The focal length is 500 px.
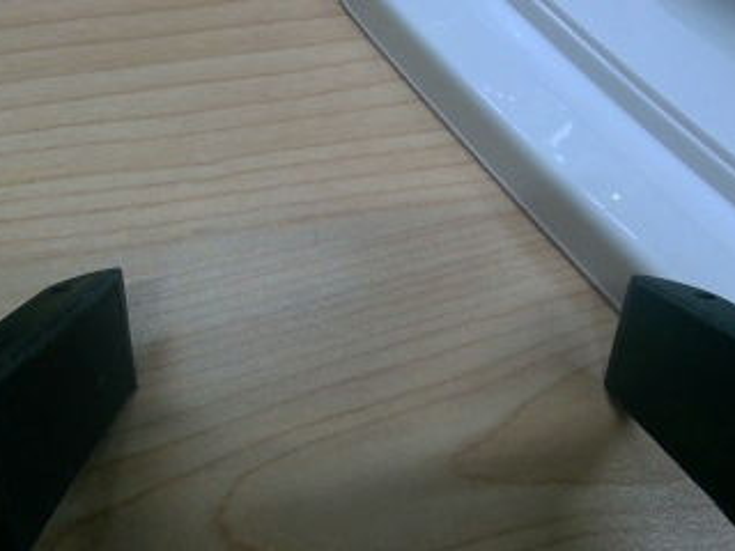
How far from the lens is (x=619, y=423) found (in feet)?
0.332

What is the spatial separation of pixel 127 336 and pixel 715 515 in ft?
0.359

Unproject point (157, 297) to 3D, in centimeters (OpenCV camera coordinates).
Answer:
(-4.4, 0.5, 10.1)

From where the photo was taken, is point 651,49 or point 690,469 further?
point 651,49

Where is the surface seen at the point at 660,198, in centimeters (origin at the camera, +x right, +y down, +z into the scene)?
(6.4, -1.7, 11.4)

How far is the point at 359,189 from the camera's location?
4.61 inches

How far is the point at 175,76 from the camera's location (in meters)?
0.126

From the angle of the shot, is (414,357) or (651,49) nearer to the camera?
(414,357)

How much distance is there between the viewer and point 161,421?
0.091m

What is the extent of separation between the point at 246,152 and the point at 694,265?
96 millimetres

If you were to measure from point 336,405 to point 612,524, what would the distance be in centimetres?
5.3

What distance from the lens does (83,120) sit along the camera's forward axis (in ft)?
0.385

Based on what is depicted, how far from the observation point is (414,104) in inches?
5.11

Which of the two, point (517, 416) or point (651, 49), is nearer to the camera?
point (517, 416)

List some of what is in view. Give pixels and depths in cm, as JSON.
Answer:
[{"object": "lid", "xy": [641, 150], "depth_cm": 12.2}]

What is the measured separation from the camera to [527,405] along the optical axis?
101mm

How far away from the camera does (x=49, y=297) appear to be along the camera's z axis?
69 millimetres

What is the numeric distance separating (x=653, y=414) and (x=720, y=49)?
11.4cm
